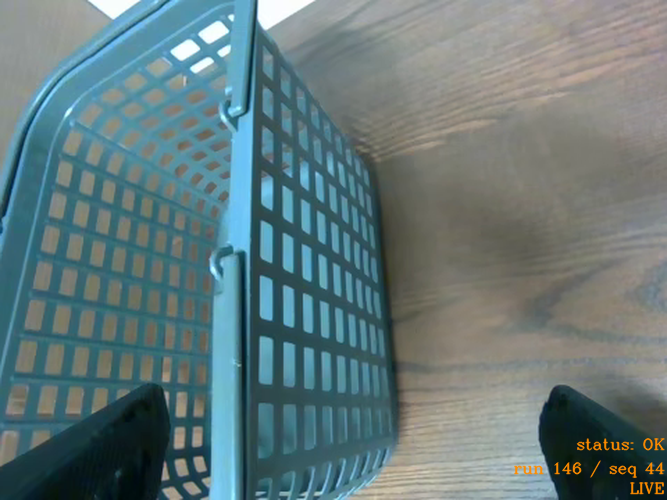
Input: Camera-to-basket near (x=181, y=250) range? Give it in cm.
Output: That's 54.5 cm.
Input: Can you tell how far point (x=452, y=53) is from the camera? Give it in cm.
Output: Point (x=452, y=53) sits about 53.6 cm away.
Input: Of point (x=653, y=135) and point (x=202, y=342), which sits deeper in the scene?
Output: Point (x=202, y=342) is the more distant one.
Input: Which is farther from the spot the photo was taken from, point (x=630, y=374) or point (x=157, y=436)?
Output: Point (x=630, y=374) is further.
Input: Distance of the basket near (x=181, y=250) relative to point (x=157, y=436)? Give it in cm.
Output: approx 47.3 cm
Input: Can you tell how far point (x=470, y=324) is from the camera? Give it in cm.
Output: 43.0 cm from the camera.
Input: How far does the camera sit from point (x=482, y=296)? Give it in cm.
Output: 43.1 cm from the camera.
